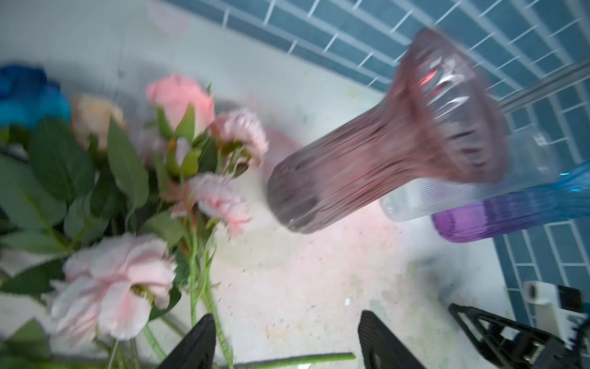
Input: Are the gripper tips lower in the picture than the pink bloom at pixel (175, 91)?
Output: yes
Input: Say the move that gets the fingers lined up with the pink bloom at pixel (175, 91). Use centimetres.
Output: 11.4 to the left and 8.3 up
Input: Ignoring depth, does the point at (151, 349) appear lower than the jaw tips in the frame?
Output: yes
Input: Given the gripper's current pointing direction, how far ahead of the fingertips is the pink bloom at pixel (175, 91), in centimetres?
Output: 16.8
